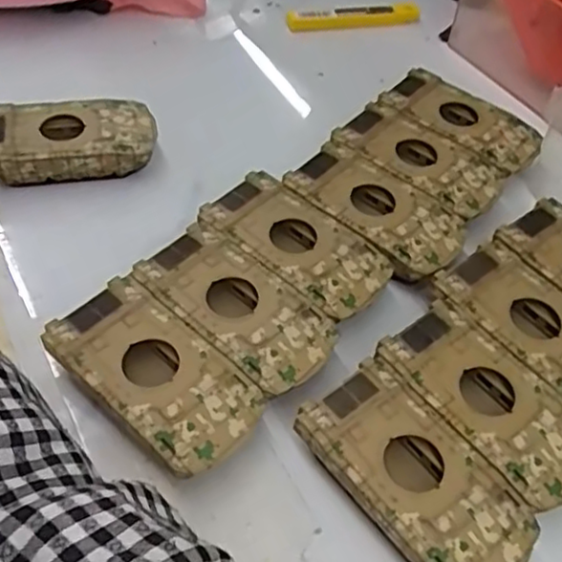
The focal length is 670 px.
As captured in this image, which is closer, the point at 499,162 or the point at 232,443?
the point at 232,443

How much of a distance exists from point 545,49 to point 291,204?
241 mm

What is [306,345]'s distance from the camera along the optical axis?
0.994 ft

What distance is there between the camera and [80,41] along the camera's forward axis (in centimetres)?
51.9

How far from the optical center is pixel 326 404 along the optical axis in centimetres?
27.9

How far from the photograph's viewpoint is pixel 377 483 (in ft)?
0.859

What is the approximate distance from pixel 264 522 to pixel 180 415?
0.056 meters

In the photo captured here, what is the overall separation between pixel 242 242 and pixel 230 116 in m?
0.389

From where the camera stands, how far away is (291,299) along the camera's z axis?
0.316m

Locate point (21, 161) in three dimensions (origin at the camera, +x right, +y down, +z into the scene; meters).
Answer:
(-0.141, -0.065, 0.360)

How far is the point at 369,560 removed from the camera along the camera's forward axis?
265mm

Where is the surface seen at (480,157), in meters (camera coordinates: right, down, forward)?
(0.116, -0.072, 0.396)

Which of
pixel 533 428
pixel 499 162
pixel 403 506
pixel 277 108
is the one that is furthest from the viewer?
pixel 277 108

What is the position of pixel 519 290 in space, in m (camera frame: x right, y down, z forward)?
(0.117, 0.005, 0.333)

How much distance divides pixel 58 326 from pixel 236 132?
46.8 cm

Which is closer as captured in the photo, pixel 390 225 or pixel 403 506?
pixel 403 506

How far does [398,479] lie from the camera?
26.5cm

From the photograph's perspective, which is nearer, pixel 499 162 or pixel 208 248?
pixel 208 248

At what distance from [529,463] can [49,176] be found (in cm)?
28.4

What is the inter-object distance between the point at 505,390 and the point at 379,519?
8.7 centimetres

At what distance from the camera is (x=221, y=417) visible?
0.905 feet

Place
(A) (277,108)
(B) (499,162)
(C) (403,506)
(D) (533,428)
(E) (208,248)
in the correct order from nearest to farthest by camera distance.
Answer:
1. (C) (403,506)
2. (D) (533,428)
3. (E) (208,248)
4. (B) (499,162)
5. (A) (277,108)

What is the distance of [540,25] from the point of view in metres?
0.452
